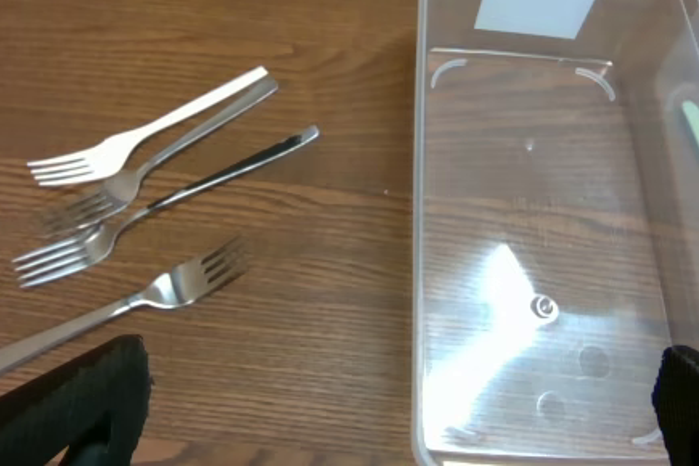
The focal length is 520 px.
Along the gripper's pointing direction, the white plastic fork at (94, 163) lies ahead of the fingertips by 24.4 centimetres.
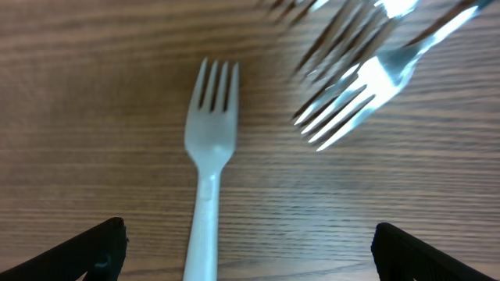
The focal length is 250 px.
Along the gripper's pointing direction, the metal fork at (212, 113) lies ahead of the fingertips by 4.9 centimetres.
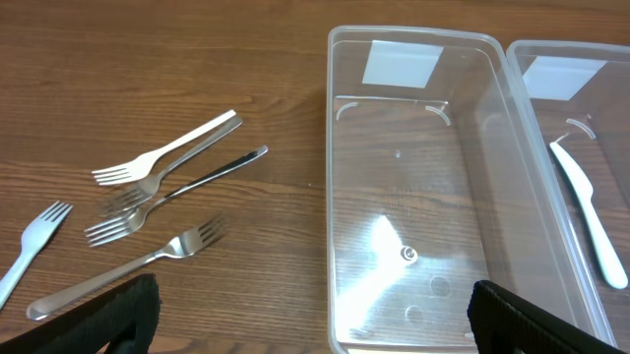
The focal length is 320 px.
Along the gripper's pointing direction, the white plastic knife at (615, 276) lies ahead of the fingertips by 17.3 centimetres.
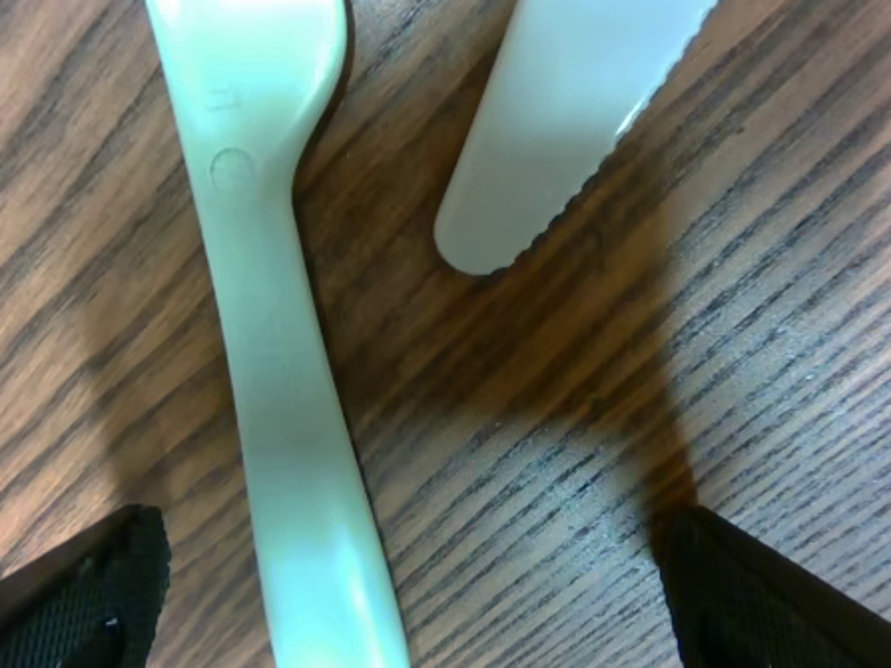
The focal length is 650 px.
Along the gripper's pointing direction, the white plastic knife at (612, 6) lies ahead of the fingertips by 0.5 centimetres.
